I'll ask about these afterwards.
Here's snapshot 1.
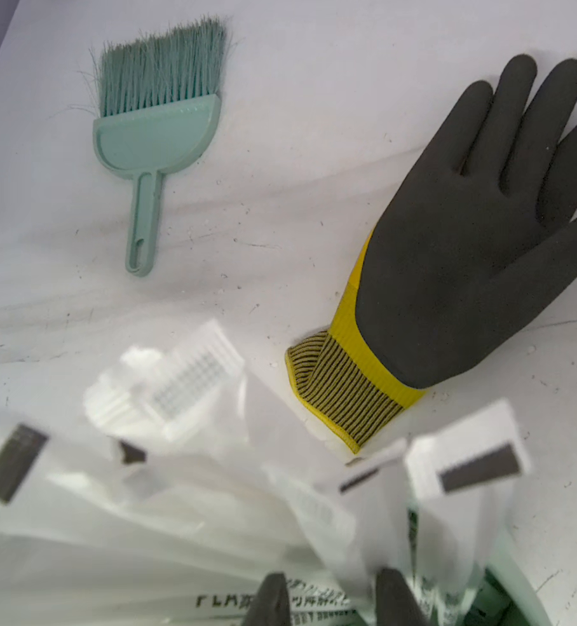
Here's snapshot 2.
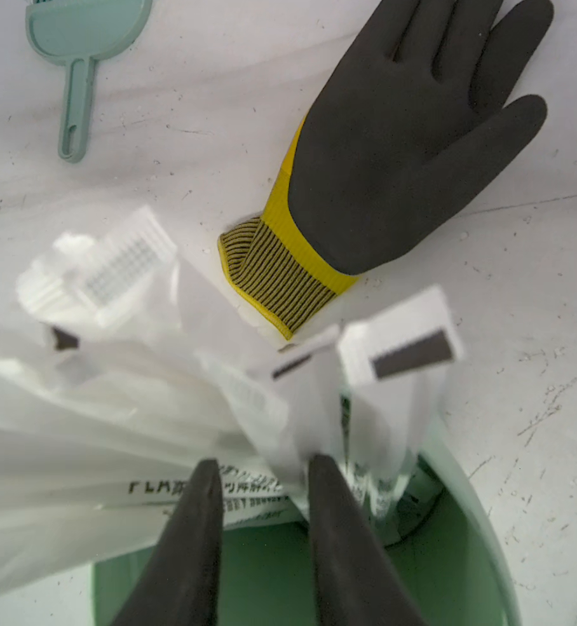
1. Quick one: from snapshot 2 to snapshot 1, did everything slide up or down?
down
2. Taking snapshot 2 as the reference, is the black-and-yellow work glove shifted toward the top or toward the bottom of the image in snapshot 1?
toward the bottom
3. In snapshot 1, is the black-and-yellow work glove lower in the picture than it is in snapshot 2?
yes
